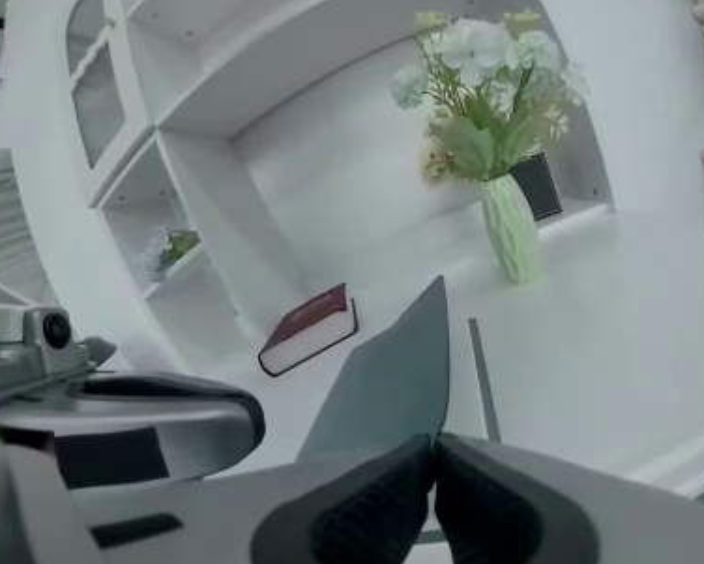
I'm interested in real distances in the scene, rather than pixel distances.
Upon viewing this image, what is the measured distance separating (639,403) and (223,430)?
0.206 meters

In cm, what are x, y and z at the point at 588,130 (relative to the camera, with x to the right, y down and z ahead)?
(36.2, -25.9, 32.2)

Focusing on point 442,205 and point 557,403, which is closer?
point 557,403

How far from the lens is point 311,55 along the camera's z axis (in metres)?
0.514

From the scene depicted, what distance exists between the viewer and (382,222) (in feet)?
2.274

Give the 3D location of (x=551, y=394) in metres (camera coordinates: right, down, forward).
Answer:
(0.126, 0.074, 0.144)

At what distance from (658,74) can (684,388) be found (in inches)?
30.78

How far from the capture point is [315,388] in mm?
341

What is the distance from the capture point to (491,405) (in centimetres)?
16.7

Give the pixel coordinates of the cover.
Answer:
[394,362]

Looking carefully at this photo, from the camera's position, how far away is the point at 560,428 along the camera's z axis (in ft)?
0.394

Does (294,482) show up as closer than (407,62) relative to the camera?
Yes

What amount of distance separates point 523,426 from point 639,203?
0.651 m

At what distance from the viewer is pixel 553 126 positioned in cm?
21.2

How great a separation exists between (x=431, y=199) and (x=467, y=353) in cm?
48.9

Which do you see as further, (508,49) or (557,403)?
(508,49)

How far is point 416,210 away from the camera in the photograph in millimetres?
661

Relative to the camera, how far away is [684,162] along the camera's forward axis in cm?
35.6
